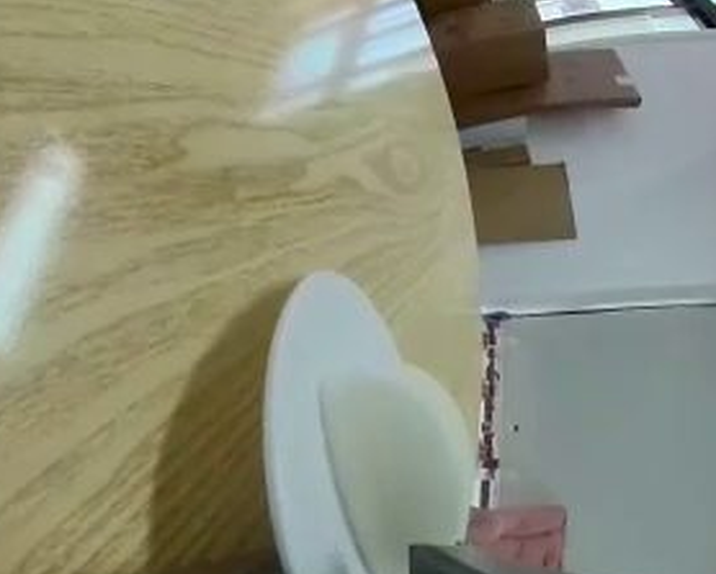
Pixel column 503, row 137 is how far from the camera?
It's about 249.5 cm away.
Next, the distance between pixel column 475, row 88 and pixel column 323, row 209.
Around 267.2 cm, point to point.
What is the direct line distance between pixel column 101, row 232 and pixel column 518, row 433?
Around 209.9 cm.
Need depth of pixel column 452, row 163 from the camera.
It's about 36.3 cm away.
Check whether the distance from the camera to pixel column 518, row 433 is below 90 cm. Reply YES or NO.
NO.
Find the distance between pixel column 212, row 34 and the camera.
10.9 cm from the camera.
